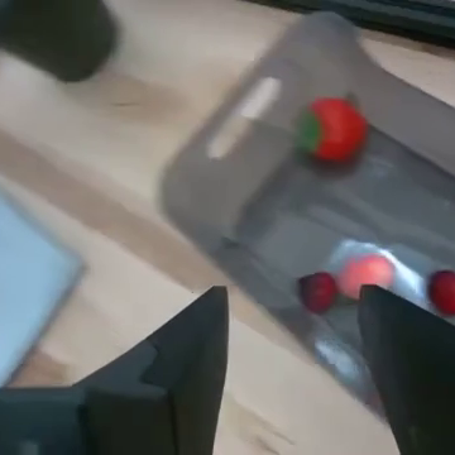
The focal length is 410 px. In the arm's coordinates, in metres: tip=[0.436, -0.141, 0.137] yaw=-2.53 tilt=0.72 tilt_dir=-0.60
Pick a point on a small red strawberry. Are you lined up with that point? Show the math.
Small red strawberry: at (317, 285)
Going straight down, the gripper lands at: (348, 333)
Gap right in the picture ~ -0.015 m
Gap up in the picture ~ 0.028 m
Picture right, in the arm's axes = (cos(yaw), sin(yaw)) = (cos(-2.53), sin(-2.53)) = (-0.819, -0.574)
Picture up, in the arm's axes = (-sin(yaw), cos(yaw)) = (0.574, -0.819)
Move = gap right * picture right + gap up * picture up = -0.015 * (-0.819, -0.574) + 0.028 * (0.574, -0.819) = (0.028, -0.014) m
Goal = tip + move = (0.436, -0.141) + (0.028, -0.014) = (0.464, -0.155) m
Distance to move = sqrt(0.028**2 + (-0.014)**2) = 0.031 m
Lined up (within 0.02 m)? 0.031 >= 0.02, so no
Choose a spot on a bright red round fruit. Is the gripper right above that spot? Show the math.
Bright red round fruit: at (449, 291)
Going straight down, the gripper lands at: (348, 333)
Gap right in the picture ~ 0.055 m
Gap up in the picture ~ 0.019 m
Picture right, in the arm's axes = (cos(yaw), sin(yaw)) = (cos(-2.53), sin(-2.53)) = (-0.819, -0.574)
Picture up, in the arm's axes = (-sin(yaw), cos(yaw)) = (0.574, -0.819)
Move = gap right * picture right + gap up * picture up = 0.055 * (-0.819, -0.574) + 0.019 * (0.574, -0.819) = (-0.034, -0.047) m
Goal = tip + move = (0.436, -0.141) + (-0.034, -0.047) = (0.402, -0.188) m
Distance to move = sqrt((-0.034)**2 + (-0.047)**2) = 0.058 m
Lined up (within 0.02 m)? 0.058 >= 0.02, so no
